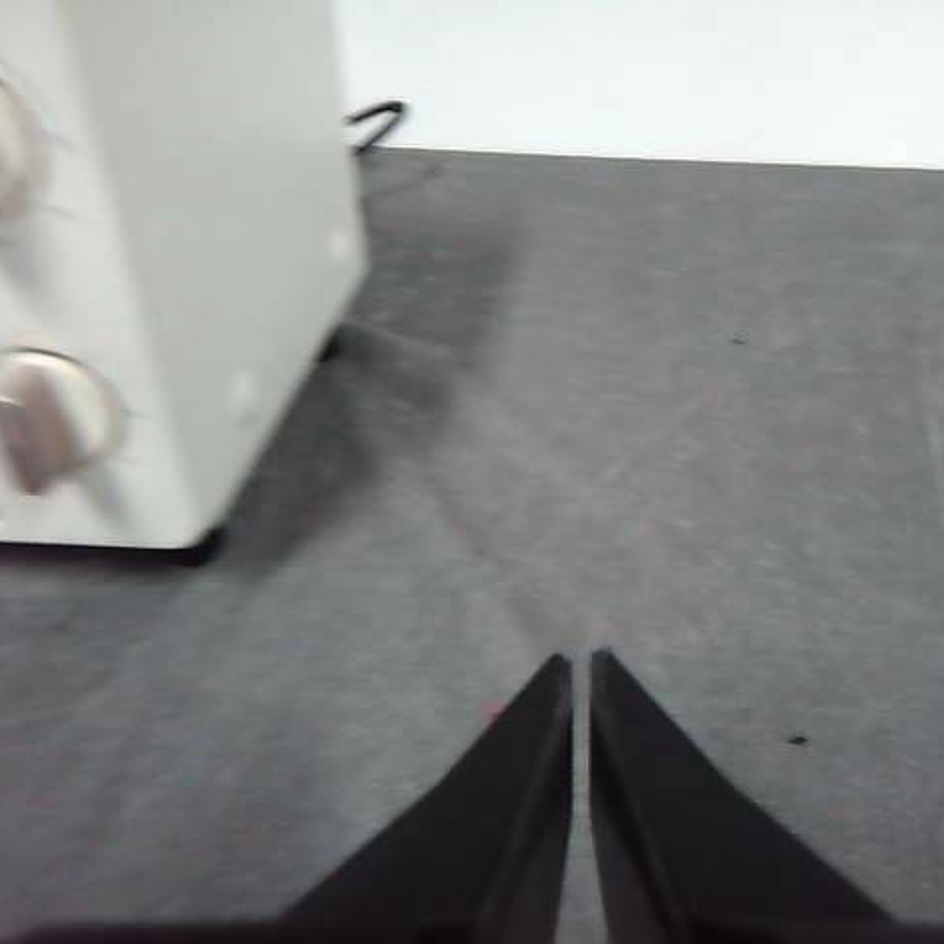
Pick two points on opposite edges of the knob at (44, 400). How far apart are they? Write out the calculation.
True span ≈ 3.3 cm
Edges: (20, 350), (77, 465)
Span in the image = √((77 − 20)² + (465 − 350)²) = 128 px
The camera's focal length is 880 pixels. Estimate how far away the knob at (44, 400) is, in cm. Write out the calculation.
Depth = focal length × true span / span in the image = 880 × 3.3 / 128 = 22.7 cm
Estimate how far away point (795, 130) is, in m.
0.659
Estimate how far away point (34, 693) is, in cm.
25.9
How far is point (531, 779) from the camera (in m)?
0.086
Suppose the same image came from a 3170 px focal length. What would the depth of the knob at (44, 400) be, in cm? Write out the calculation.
Depth = focal length × true span / span in the image = 3170 × 3.3 / 128 = 81.7 cm
